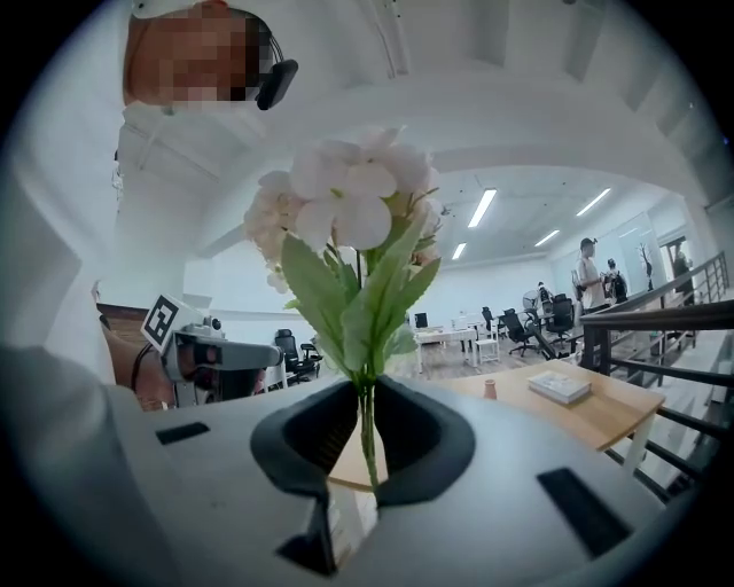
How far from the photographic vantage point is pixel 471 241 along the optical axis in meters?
5.562

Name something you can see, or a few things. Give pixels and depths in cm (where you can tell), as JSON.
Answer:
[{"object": "light wooden table", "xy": [598, 420]}, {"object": "flat pale book", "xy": [559, 385]}, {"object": "small terracotta vase", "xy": [491, 388], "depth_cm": 52.2}]

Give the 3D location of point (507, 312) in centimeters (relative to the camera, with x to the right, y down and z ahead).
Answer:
(331.1, 51.4, 339.0)

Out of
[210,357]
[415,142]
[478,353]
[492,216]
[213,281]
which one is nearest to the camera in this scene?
[210,357]

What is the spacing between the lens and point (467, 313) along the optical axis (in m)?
5.563

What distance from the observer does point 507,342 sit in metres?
4.030

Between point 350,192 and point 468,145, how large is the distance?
4.304 ft

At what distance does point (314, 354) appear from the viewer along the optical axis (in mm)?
3757

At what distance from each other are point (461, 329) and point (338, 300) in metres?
3.788

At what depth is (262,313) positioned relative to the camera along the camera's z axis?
2882 millimetres

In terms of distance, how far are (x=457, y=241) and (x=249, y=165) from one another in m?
6.068

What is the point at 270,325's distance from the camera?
9.914 ft

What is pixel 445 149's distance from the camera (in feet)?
2.776

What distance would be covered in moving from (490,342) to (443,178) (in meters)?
3.355

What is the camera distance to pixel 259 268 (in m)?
2.913

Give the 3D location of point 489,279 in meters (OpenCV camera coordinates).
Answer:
(4.398, -0.411, 5.444)

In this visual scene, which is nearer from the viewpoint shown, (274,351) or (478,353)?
(274,351)
